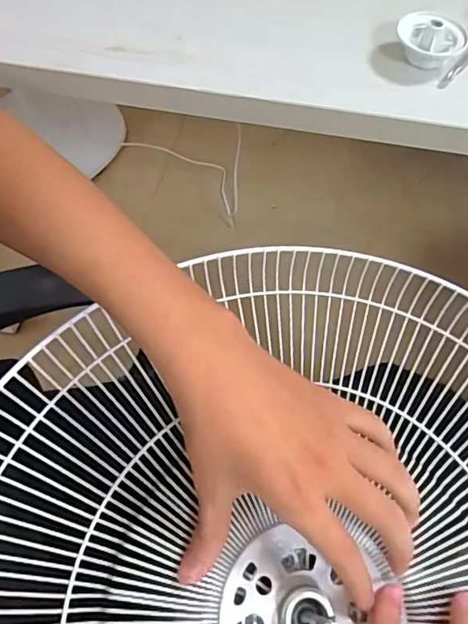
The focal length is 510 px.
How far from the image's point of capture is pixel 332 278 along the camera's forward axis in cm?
38.1

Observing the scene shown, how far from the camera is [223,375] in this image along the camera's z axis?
28.3 centimetres

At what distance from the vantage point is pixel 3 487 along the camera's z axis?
338mm

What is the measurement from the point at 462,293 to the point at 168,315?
20.9 centimetres

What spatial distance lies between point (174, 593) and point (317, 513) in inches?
4.13

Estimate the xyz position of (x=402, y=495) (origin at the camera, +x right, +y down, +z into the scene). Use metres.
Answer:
(0.097, 0.103, 0.307)

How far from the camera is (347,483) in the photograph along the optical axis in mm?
297

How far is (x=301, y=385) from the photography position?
1.034 feet

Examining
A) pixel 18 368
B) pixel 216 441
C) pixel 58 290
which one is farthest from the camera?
pixel 58 290

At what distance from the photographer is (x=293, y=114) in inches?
14.01

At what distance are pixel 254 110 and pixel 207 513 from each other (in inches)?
10.52

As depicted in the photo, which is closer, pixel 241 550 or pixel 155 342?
pixel 155 342

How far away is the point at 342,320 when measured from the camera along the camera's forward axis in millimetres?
395

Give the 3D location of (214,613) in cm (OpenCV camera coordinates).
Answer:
(-1.1, 17.2, 32.5)

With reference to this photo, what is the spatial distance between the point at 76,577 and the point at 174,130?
3.607ft

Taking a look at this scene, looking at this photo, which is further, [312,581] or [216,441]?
[312,581]

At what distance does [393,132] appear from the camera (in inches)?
13.83

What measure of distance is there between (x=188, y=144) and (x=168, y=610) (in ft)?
3.647

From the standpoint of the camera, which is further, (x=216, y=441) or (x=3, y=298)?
(x=3, y=298)

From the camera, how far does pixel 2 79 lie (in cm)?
39.0

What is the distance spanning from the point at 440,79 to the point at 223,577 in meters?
0.362

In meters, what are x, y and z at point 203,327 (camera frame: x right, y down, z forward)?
(-0.017, 0.008, 0.285)

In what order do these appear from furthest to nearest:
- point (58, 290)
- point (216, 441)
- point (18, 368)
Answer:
point (58, 290), point (18, 368), point (216, 441)
